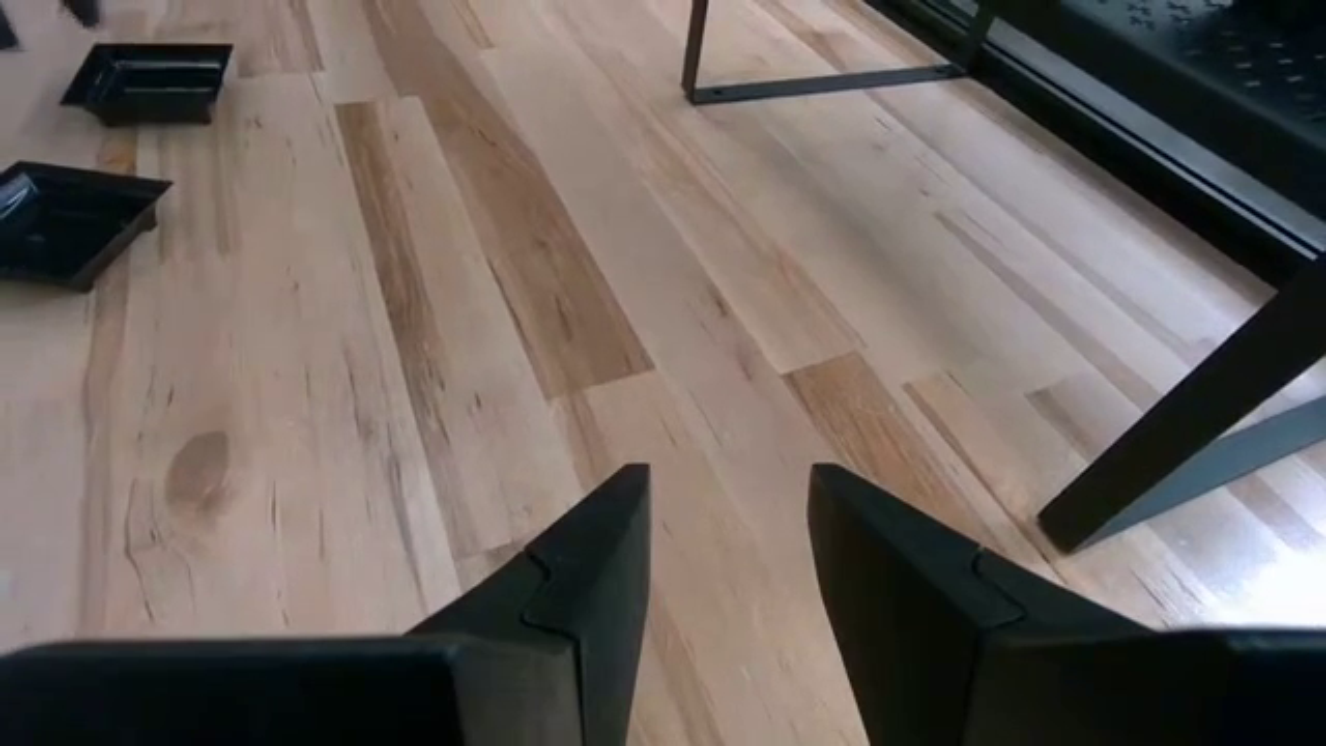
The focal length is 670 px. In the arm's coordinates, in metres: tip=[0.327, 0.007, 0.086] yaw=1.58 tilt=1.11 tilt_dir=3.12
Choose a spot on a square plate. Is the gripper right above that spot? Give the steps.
Square plate: pixel (75, 214)
Spot straight below the gripper: (704, 695)
Error right in the image ~ -0.252 m
Error up in the image ~ 0.170 m
Image right, in the arm's axes = (cos(yaw), sin(yaw)) = (cos(1.58), sin(1.58)) = (-0.009, 1.000)
Image up, in the arm's axes = (-sin(yaw), cos(yaw)) = (-1.000, -0.009)
Move = error right * image right + error up * image up = -0.252 * (-0.009, 1.000) + 0.170 * (-1.000, -0.009) = (-0.168, -0.254) m
New position = tip + move = (0.327, 0.007) + (-0.168, -0.254) = (0.159, -0.247) m
Distance to move = sqrt((-0.168)**2 + (-0.254)**2) = 0.305 m
Lined up (within 0.02 m)? 0.305 >= 0.02, so no
